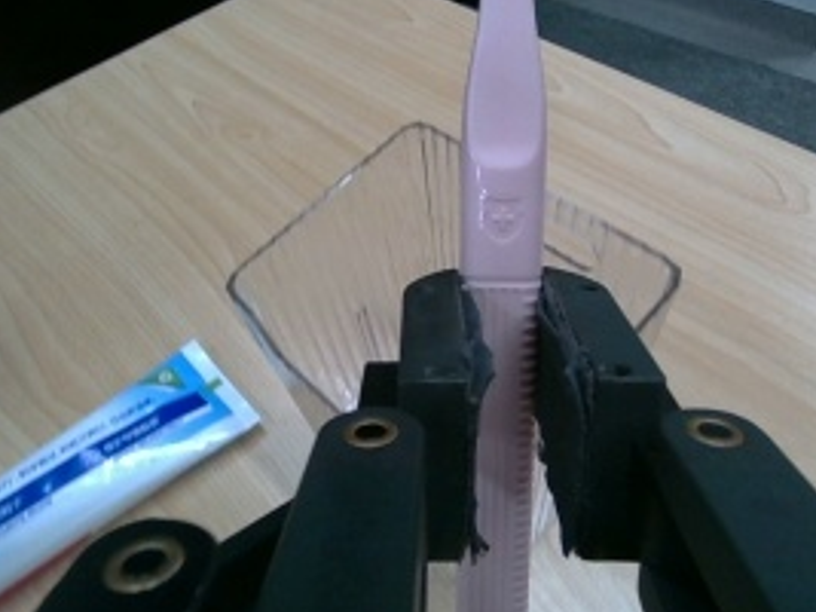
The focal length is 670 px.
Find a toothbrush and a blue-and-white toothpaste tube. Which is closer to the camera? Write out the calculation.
Toothbrush: at (502, 123), depth ≈ 8.8 cm
Blue-and-white toothpaste tube: at (178, 414), depth ≈ 28.6 cm
Depths: 8.8 < 28.6
Closer: toothbrush
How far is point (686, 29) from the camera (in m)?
1.531
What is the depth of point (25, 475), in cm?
26.1
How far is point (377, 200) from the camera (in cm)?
24.2
